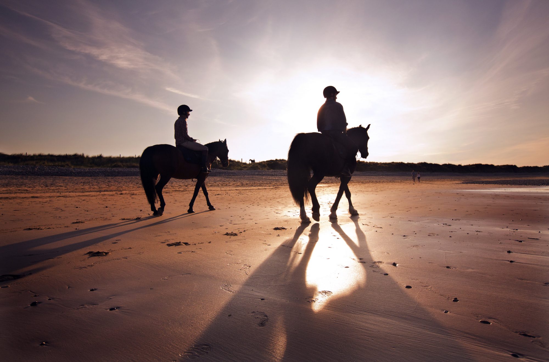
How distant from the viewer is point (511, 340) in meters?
1.56

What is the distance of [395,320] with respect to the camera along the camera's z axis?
180cm

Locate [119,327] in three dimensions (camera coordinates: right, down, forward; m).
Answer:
(-0.95, 0.90, 1.71)

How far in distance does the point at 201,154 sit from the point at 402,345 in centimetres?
739

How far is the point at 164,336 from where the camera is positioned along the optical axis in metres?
1.61

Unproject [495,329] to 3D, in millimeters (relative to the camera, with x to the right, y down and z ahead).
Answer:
(1330, 892, 1672)

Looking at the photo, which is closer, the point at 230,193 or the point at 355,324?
the point at 355,324

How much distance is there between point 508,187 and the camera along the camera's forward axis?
60.7 ft

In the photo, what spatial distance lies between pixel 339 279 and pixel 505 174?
75.8m

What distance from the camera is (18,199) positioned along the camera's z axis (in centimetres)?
899

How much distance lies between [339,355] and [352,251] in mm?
2151

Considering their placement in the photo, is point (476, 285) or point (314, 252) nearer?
point (476, 285)

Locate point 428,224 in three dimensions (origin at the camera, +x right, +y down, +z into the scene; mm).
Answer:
(2893, 817, 5242)

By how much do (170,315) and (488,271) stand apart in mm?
2865

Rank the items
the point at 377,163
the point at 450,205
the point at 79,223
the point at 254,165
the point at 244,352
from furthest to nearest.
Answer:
the point at 377,163, the point at 254,165, the point at 450,205, the point at 79,223, the point at 244,352

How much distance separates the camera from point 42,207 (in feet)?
23.5

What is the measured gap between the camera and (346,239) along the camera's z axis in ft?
13.5

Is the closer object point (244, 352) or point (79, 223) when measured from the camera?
point (244, 352)

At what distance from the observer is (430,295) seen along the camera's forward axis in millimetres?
2176

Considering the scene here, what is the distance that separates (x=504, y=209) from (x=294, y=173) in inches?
224

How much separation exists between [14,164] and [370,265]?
109 feet

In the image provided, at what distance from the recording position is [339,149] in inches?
246

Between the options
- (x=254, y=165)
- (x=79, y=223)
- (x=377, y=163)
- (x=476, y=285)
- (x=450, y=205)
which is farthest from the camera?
(x=377, y=163)
